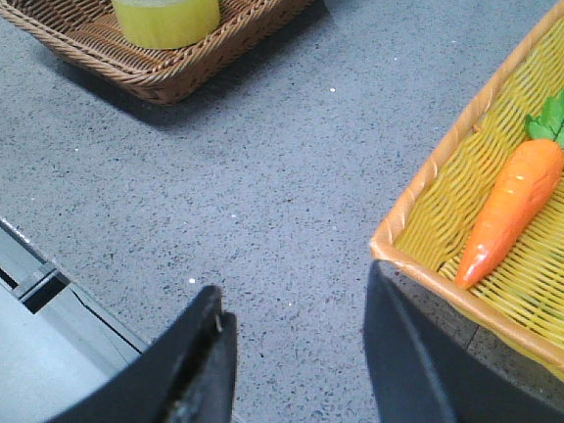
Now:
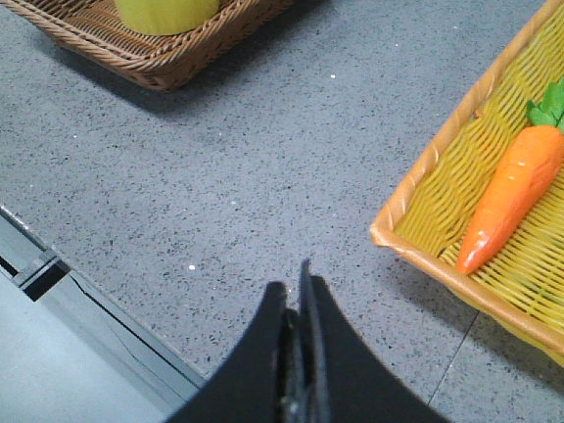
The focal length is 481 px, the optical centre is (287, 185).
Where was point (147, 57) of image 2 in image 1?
[149, 71]
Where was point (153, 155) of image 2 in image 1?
[154, 168]
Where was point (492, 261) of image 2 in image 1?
[491, 275]
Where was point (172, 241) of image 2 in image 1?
[173, 254]
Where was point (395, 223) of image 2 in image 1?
[394, 237]
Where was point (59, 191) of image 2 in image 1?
[60, 204]
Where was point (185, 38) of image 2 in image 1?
[186, 53]
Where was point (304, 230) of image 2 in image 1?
[303, 243]
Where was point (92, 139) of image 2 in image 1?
[93, 152]
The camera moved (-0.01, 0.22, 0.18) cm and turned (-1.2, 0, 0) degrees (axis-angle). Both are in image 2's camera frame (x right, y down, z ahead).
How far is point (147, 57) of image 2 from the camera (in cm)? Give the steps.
Same point in image 1: (149, 71)
Lens distortion: small
With the camera's turn undone = (149, 71) rotated by (1.2, 0, 0) degrees = (148, 60)
Shift in y = 60 − 57 = 3 px, too small to triangulate
Depth by eye ≈ 40.0 cm
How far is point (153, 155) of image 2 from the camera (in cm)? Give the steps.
Same point in image 1: (154, 168)
Lens distortion: small
With the camera's turn undone = (154, 168) rotated by (1.2, 0, 0) degrees = (154, 158)
Shift in y = 158 − 155 = 3 px, too small to triangulate
Depth by eye ≈ 41.9 cm
